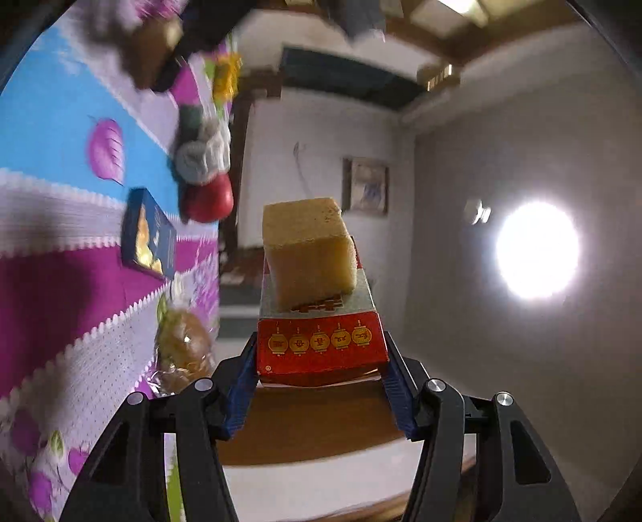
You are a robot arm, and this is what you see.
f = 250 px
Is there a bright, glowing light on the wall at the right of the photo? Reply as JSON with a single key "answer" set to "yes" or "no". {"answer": "yes"}
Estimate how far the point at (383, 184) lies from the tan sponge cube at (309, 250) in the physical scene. 3.48 metres
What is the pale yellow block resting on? The pale yellow block is resting on a red and white box.
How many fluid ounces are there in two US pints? There are 32 US fluid ounces in two US pints.
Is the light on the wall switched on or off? The light is switched on.
